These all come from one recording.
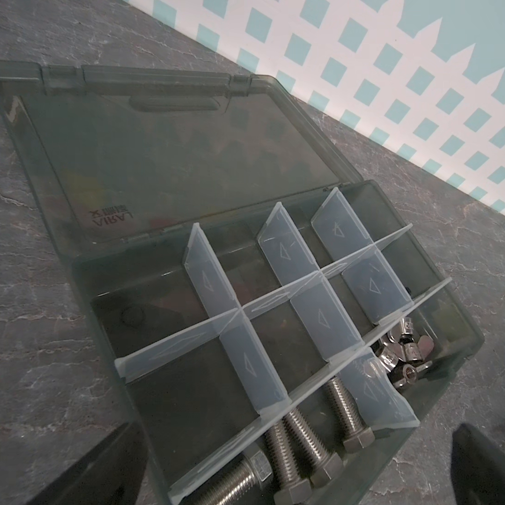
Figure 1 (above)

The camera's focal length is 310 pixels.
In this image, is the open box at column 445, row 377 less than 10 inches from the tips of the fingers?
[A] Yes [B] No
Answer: A
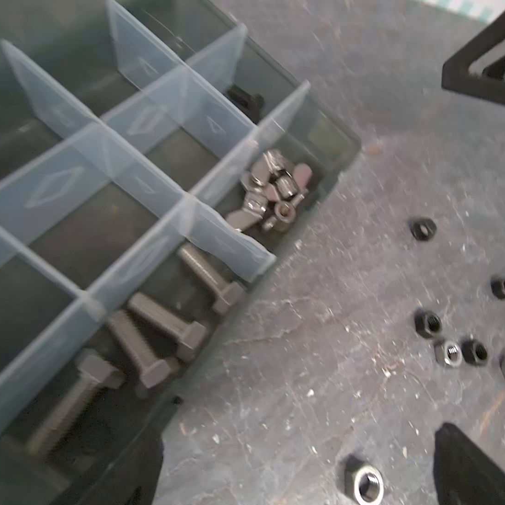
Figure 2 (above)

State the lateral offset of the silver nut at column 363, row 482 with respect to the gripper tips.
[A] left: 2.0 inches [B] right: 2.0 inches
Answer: B
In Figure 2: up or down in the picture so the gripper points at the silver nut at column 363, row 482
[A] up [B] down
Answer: B
